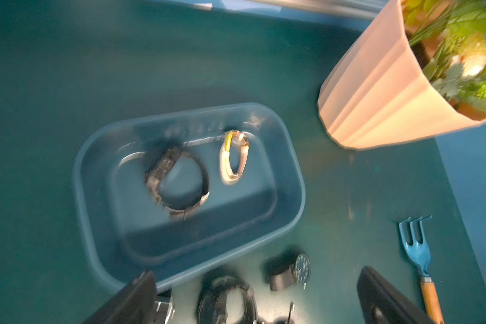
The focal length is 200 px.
How much distance lies between the peach flowerpot seen at (381,105) and the watch seen at (294,274), point to point?

248 millimeters

What is the longest dimension of the blue-grey storage box?

238 millimeters

Between the watch seen at (294,274) and the blue-grey storage box, which is nearer the lens?

the blue-grey storage box

